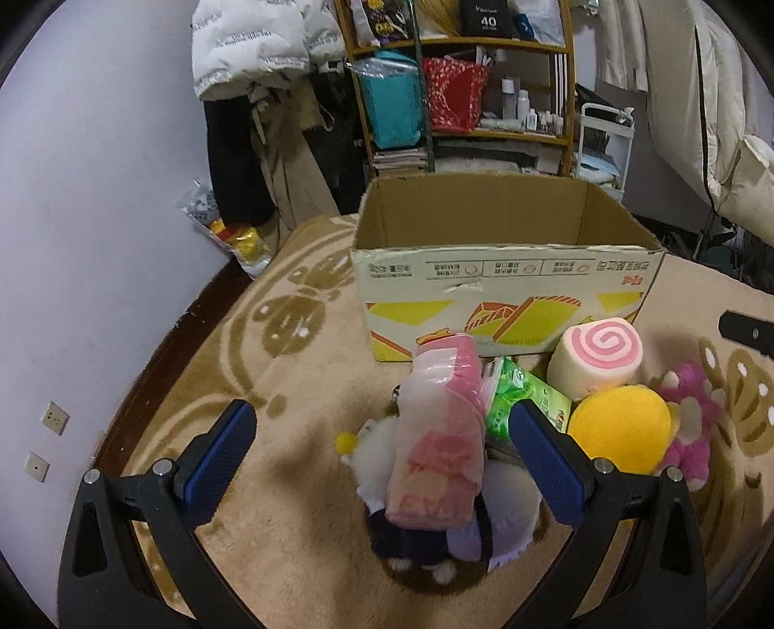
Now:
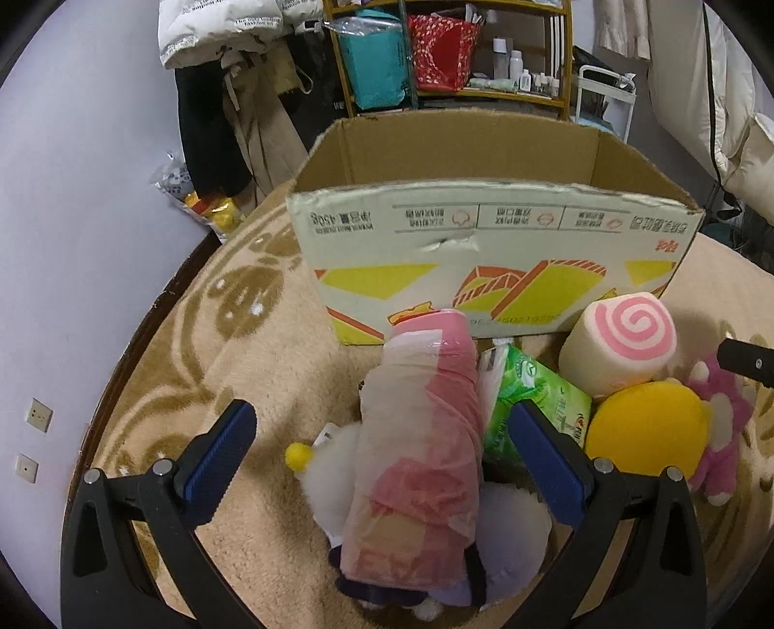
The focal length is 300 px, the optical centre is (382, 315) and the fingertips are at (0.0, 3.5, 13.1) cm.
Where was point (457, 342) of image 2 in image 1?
[467, 356]
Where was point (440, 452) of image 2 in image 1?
[456, 426]
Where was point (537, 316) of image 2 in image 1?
[528, 339]
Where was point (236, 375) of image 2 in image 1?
[286, 384]
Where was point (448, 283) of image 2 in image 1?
[461, 314]
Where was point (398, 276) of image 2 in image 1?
[426, 309]
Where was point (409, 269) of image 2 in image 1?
[434, 304]
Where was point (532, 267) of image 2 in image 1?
[522, 302]
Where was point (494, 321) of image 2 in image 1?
[495, 343]
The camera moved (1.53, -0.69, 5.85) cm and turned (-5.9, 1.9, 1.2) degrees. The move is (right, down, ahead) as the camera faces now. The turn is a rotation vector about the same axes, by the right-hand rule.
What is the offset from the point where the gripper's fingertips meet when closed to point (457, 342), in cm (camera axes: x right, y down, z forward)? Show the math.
Same point in image 1: (467, 356)
Lens distortion: small
Without the rotation = (467, 356) rotated by (5.9, -1.9, -1.2) degrees = (456, 323)
Shift in y = 323 - 342 = -19 px
Pixels from centre = 323 - 315 = 8 px
Depth = (focal length * move down - pixels from centre * move ahead) / shift = (300 * (-0.69) - 8 * 5.85) / (-19) = (-207 - 46.8) / (-19) = -253.8 / (-19) = 13.4 cm
Right of the camera = (x - centre x) * depth / focal length = (457 - 382) * 13.4 / 300 = 3.4 cm
Down from the camera = (y - centre y) * depth / focal length = (342 - 315) * 13.4 / 300 = 1.2 cm
Offset = (right, down, depth) - fingertips = (3.4, 1.2, 13.4) - (0.0, 3.5, 13.1) = (3.4, -2.3, 0.3) cm
Would the fingertips close on that exact spot? no
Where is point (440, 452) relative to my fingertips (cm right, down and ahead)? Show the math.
Same point in image 1: (456, 426)
Lens distortion: small
Without the rotation = (456, 426) rotated by (5.9, -1.9, -1.2) degrees = (445, 390)
Shift in y = 390 - 452 = -62 px
Pixels from centre = 390 - 315 = 75 px
Depth = (focal length * move down - pixels from centre * move ahead) / shift = (300 * (-0.69) - 75 * 5.85) / (-62) = (-207 - 438.75) / (-62) = -645.75 / (-62) = 10.4 cm
Right of the camera ~ 2.2 cm
Down from the camera ~ 5.2 cm
Offset = (right, down, depth) - fingertips = (2.2, 5.2, 10.4) - (0.0, 3.5, 13.1) = (2.2, 1.7, -2.7) cm
Would the fingertips close on that exact spot? maybe
